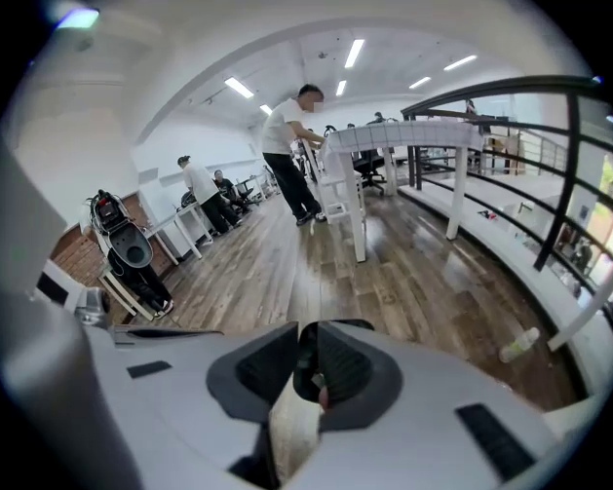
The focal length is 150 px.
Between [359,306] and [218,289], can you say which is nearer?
[359,306]

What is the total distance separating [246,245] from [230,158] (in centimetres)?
388.6

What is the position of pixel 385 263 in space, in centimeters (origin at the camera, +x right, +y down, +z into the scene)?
(49.9, 11.5, 86.2)

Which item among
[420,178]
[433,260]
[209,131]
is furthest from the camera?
[209,131]

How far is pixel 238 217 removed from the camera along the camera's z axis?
2753 mm

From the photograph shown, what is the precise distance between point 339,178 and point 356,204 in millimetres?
179

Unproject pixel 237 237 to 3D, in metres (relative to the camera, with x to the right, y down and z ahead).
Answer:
(-1.073, -0.124, 2.174)

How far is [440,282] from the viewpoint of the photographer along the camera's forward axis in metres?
0.61

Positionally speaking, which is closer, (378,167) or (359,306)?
(359,306)

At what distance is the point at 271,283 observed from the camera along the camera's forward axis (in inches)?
41.15

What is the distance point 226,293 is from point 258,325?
0.51 metres

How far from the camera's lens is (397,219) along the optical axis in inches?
48.79

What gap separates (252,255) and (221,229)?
5.176ft

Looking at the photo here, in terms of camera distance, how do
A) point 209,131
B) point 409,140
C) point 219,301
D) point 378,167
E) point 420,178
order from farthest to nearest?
point 209,131 → point 378,167 → point 420,178 → point 219,301 → point 409,140

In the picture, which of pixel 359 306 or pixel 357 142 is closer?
pixel 357 142

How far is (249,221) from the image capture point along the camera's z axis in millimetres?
2700

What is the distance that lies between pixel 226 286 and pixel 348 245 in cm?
109.2

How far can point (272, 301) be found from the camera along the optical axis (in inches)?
35.40

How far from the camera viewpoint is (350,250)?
1080mm

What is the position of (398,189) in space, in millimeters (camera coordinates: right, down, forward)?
(1207, -743, 1707)

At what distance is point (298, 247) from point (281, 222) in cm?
85.2

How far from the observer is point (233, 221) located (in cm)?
269.8

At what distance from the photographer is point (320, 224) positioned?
1627mm
